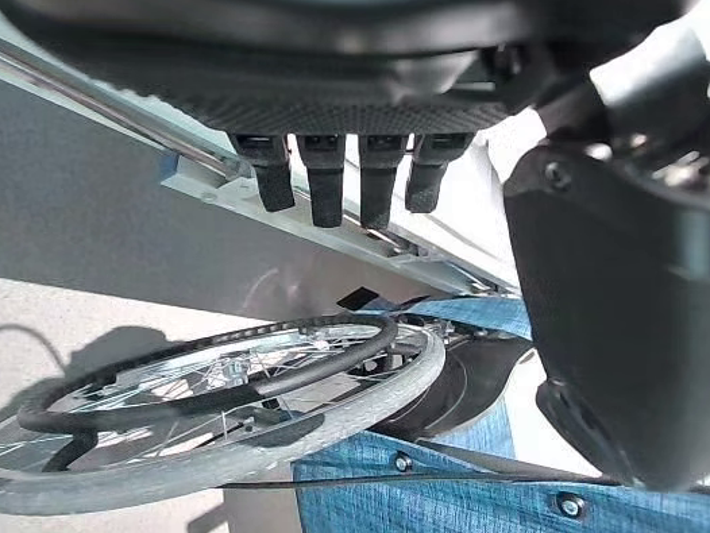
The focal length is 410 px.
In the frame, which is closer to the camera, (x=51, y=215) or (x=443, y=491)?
(x=443, y=491)

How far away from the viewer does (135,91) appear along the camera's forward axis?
0.07 meters

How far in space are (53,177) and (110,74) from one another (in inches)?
25.95

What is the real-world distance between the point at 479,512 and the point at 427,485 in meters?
0.04

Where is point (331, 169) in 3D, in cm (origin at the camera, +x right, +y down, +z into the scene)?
(-0.8, -3.2, 13.6)

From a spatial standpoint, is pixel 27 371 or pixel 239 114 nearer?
pixel 239 114

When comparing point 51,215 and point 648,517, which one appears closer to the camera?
point 648,517

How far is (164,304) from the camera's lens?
668mm

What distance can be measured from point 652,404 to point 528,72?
0.182 feet

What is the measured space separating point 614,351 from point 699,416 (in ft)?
0.05

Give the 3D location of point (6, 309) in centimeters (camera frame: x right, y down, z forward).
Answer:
(-43.2, 5.3, 52.2)

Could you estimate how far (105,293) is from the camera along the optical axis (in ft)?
2.00

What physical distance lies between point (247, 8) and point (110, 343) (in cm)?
66.3

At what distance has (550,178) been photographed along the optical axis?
6.3 centimetres

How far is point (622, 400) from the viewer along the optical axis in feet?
0.23

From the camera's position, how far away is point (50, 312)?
0.56m

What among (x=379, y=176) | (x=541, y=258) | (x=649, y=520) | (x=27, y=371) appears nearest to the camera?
(x=541, y=258)

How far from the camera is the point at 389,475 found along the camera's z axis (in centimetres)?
32.5

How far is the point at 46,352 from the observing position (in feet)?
1.78

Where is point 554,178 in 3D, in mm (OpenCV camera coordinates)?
(30, -13, 62)

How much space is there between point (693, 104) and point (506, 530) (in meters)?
0.30

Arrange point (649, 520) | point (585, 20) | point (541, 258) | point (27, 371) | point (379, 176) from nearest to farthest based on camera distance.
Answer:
point (585, 20)
point (541, 258)
point (379, 176)
point (649, 520)
point (27, 371)

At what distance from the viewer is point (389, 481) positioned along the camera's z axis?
33.1 cm
